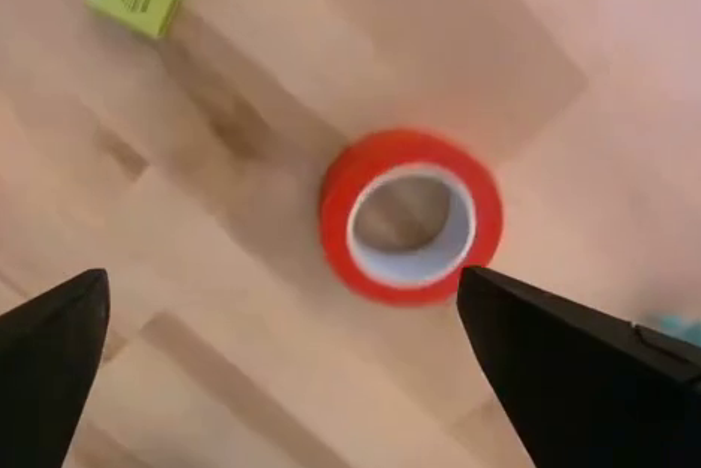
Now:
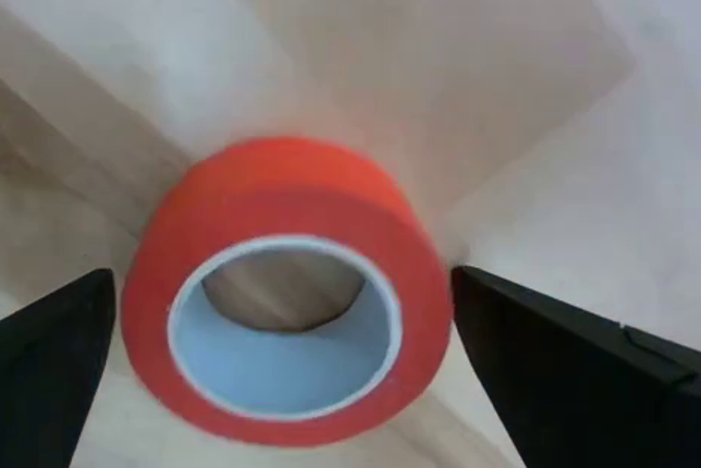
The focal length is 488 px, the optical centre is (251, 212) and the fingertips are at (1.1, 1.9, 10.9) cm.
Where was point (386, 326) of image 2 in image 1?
[467, 222]
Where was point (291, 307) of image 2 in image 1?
[402, 235]
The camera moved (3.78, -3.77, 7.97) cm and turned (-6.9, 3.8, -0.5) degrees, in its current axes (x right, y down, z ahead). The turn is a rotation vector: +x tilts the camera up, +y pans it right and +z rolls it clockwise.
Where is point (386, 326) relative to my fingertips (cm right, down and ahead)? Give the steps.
Same point in image 1: (467, 222)
Lens distortion: small
Corrected for the turn = (467, 222) rotated by (6.9, -3.8, 0.5) degrees = (430, 165)
Parallax in y = 165 - 326 = -161 px
Pixels from centre = 165 - 212 = -47 px
Depth = (focal length * move down - pixels from centre * move ahead) / parallax = (488 * (-3.77) - (-47) * 7.97) / (-161) = (-1839.76 - (-374.59)) / (-161) = -1465.17 / (-161) = 9.1 cm
Right of the camera = (x - centre x) * depth / focal length = (386 - 251) * 9.1 / 488 = 2.5 cm
Down from the camera = (y - centre y) * depth / focal length = (326 - 212) * 9.1 / 488 = 2.1 cm
From the fingertips = (right, down, depth) - fingertips = (2.5, 2.1, 9.1) - (1.1, 1.9, 10.9) = (1.4, 0.2, -1.8) cm
Would closing now pinch that exact spot? yes
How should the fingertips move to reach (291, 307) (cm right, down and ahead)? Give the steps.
Same point in image 1: (402, 235)
Lens distortion: small
Corrected for the turn = (402, 235) rotated by (6.9, -3.8, 0.5) degrees = (367, 177)
Parallax in y = 177 - 307 = -130 px
Pixels from centre = 177 - 212 = -35 px
Depth = (focal length * move down - pixels from centre * move ahead) / parallax = (488 * (-3.77) - (-35) * 7.97) / (-130) = (-1839.76 - (-278.95)) / (-130) = -1560.81 / (-130) = 12.0 cm
Right of the camera = (x - centre x) * depth / focal length = (291 - 251) * 12.0 / 488 = 1.0 cm
Down from the camera = (y - centre y) * depth / focal length = (307 - 212) * 12.0 / 488 = 2.3 cm
From the fingertips = (right, down, depth) - fingertips = (1.0, 2.3, 12.0) - (1.1, 1.9, 10.9) = (-0.1, 0.4, 1.1) cm
Would closing now pinch that exact spot? maybe
